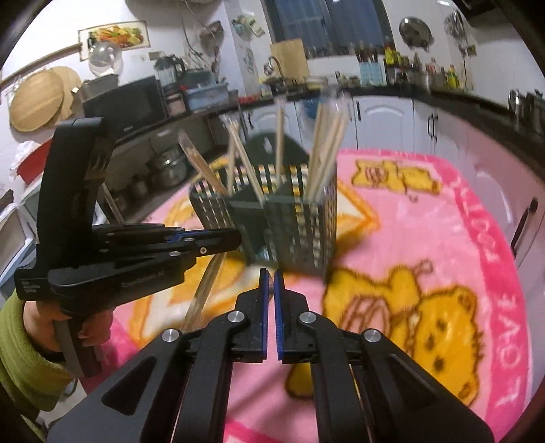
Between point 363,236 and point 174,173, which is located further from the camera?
point 174,173

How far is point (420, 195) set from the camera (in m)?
0.328

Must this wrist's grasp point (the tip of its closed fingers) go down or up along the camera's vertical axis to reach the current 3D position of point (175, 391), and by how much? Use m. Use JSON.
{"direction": "down", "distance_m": 0.018}

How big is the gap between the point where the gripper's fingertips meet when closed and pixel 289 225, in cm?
9.4

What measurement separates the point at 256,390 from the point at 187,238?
15.1 centimetres

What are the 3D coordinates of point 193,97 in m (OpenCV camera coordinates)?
(-0.494, -0.806, 1.099)

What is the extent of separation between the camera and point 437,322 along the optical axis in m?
0.149

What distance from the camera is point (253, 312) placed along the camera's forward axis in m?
0.085

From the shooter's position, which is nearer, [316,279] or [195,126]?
[316,279]

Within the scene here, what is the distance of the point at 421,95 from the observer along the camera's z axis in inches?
28.78

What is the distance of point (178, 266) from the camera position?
0.114 meters

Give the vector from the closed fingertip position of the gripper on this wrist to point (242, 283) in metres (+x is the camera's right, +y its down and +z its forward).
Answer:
(-0.038, 0.041, 0.135)

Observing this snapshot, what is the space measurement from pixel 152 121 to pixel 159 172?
0.301 meters

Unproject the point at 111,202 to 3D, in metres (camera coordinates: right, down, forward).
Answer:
(-0.701, -0.093, 0.720)

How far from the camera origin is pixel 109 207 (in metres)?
0.751

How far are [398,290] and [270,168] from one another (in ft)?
0.721

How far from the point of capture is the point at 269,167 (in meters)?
0.267

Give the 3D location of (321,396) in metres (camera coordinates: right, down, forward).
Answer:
(0.014, 0.049, 0.043)

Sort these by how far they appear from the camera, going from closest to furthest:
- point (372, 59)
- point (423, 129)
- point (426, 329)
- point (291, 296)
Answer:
point (291, 296)
point (426, 329)
point (423, 129)
point (372, 59)

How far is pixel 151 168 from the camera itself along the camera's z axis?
101.2cm

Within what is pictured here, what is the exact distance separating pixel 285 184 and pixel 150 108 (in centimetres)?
92.9

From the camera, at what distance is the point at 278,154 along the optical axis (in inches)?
9.19

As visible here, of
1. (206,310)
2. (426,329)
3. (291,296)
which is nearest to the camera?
(291,296)

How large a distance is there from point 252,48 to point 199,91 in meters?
0.989

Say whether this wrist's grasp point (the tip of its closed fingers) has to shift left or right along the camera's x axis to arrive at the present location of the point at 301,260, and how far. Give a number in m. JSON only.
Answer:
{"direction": "right", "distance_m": 0.035}

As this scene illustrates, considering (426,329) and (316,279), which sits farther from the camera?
(316,279)

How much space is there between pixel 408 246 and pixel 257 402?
26.4 centimetres
